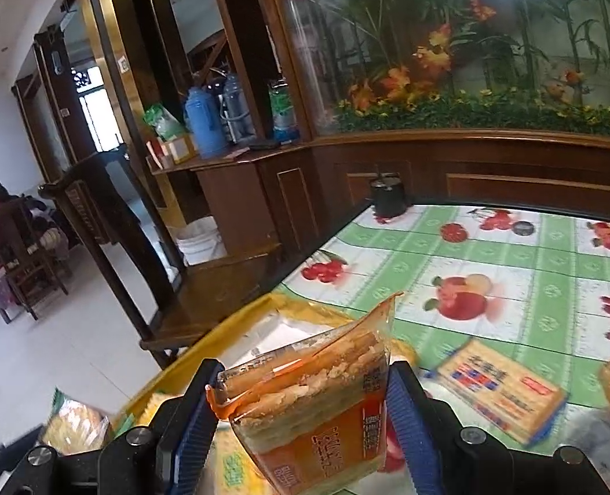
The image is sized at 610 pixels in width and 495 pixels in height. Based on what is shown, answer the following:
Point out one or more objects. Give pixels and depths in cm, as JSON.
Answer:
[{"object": "green-labelled cracker pack", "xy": [236, 477], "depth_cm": 22.9}, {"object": "flat red-and-blue cracker pack", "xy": [496, 385], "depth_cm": 24.4}, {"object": "dark cup", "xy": [386, 197], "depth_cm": 58.9}, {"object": "orange biscuit pack", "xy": [322, 431], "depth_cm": 11.4}, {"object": "green fruit-print tablecloth", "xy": [554, 293], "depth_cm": 33.6}]

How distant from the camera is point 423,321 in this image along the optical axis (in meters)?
0.364

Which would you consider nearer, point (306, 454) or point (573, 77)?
point (306, 454)

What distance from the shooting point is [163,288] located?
105.7 centimetres

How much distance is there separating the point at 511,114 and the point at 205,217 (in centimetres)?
173.6

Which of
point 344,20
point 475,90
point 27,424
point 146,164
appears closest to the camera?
point 475,90

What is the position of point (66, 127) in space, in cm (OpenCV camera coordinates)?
(-239.7, -127.0, 287.6)

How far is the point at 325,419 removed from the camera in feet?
0.365

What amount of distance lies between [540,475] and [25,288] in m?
3.504

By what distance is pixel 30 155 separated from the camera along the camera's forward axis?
3607 millimetres

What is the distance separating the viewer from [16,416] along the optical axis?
1.389 m

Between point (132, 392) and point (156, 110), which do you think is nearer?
point (132, 392)

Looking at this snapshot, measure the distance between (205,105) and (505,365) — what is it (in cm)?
166.3

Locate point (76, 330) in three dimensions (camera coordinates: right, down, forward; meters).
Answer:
(-1.596, 0.548, 2.066)

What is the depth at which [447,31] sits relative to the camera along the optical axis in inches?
38.38

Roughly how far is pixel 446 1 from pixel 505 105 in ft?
1.345

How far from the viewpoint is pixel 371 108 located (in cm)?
128.4

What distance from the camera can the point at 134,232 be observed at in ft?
3.250
